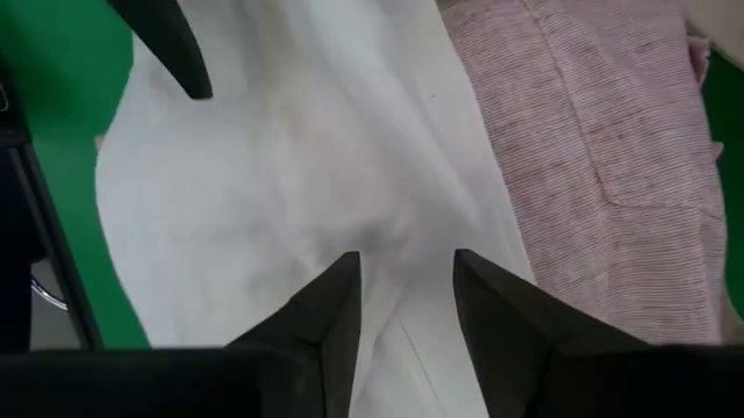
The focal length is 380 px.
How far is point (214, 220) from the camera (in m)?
0.128
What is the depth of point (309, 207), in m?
0.125
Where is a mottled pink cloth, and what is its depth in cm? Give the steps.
Location: (577, 63)
Edges: (510, 187), (710, 143)
Span in pixels = √((710 - 510)² + (187 - 143)²) = 205 px
True span ≈ 7.2 cm
Distance = focal length · true span / span in pixels = 380 · 7.2 / 205 = 13.3 cm
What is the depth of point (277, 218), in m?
0.127
